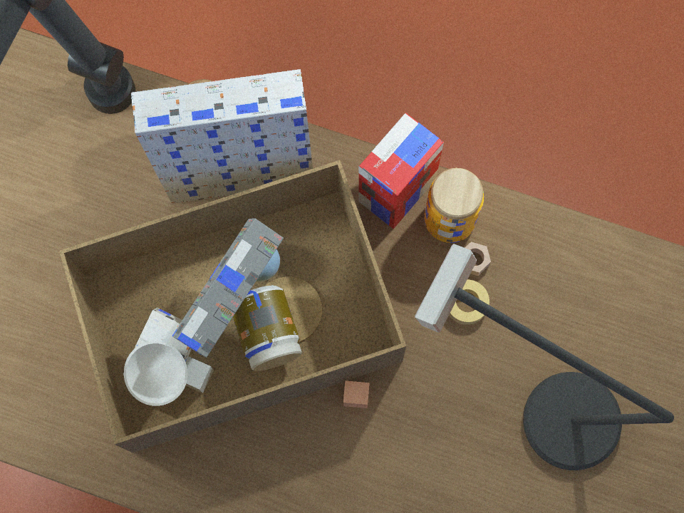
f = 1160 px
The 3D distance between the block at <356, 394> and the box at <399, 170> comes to 0.3 meters.
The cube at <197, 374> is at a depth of 1.5 meters.
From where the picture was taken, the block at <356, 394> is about 1.5 meters away.
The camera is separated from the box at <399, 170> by 1.5 meters.
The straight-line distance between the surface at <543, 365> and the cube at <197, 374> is 0.5 meters.
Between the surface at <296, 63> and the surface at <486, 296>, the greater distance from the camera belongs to the surface at <296, 63>.
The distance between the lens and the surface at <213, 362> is 1.6 meters.
